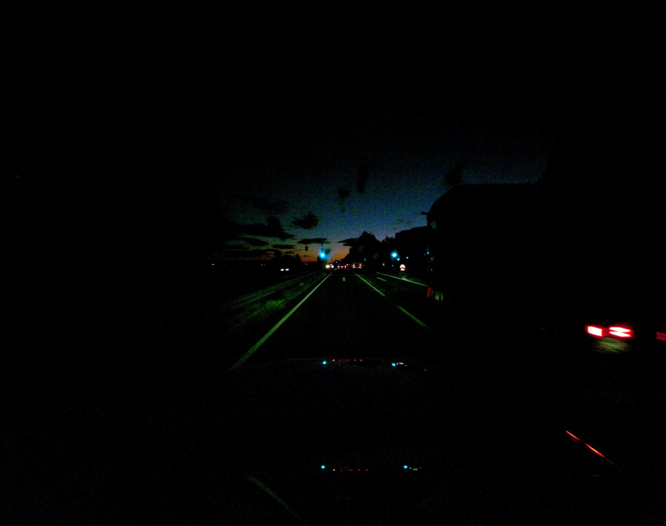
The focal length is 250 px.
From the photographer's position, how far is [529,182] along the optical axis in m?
5.98

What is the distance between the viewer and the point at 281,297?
976 cm

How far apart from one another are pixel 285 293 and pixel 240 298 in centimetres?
380

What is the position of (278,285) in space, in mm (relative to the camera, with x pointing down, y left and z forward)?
(1024, 2495, 10568)

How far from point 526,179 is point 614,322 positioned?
4573mm

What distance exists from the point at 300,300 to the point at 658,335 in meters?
9.18

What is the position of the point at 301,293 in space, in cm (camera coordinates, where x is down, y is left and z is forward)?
(157, 180, 1224)

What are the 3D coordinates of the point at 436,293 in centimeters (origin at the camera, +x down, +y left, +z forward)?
(98, -308, 771)

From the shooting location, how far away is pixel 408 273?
31.1m

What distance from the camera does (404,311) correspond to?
7631mm

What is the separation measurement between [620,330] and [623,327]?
86 millimetres

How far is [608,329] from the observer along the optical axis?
2.68m

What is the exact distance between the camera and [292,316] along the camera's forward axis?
23.4 feet

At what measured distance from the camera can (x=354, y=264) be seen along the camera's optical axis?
6393cm

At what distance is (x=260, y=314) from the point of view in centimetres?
658

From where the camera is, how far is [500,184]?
598 cm
